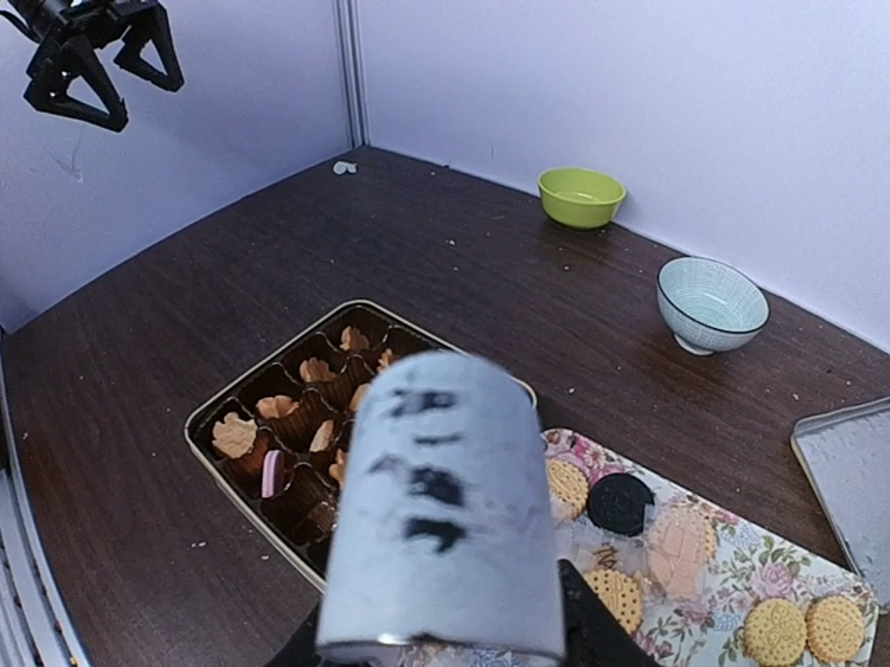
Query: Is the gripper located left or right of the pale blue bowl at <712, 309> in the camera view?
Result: Left
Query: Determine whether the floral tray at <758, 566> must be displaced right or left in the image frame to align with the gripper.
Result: Left
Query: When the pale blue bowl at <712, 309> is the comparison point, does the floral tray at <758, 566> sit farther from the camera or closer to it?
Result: Closer
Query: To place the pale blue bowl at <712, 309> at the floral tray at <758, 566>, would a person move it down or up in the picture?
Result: Down
